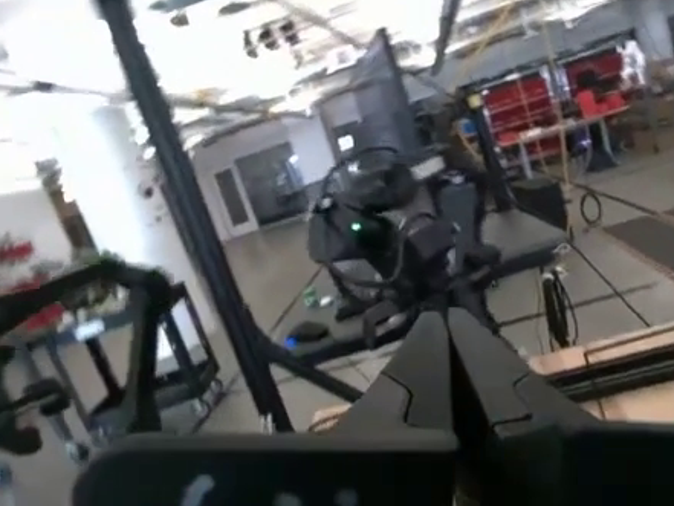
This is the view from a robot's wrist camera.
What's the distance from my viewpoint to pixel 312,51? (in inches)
about 182.0 in
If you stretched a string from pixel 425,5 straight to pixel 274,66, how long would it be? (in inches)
about 59.2 in
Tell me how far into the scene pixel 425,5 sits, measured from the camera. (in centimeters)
about 442.6 cm
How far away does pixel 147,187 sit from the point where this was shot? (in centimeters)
about 449.2 cm
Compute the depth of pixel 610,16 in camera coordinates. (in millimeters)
about 4289 mm
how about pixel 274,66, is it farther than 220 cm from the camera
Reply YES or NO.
YES
